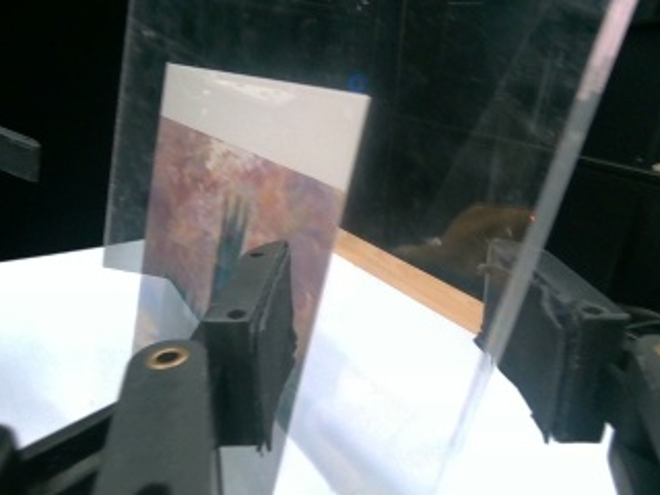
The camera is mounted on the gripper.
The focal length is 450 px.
Please determine whether pixel (x=56, y=386) is closer to the camera than pixel (x=242, y=345). Answer: No
Which of pixel (x=642, y=289) and pixel (x=271, y=399) is the camera farther from? Tell me briefly. Answer: Given pixel (x=642, y=289) and pixel (x=271, y=399), the farther one from the lens is pixel (x=642, y=289).
What's the distance to pixel (x=640, y=56) from the camera position? Tell me briefly. Answer: From where the picture was taken, pixel (x=640, y=56) is about 1421 mm away.
Does pixel (x=617, y=285) lie farther from the camera than pixel (x=260, y=275)? Answer: Yes
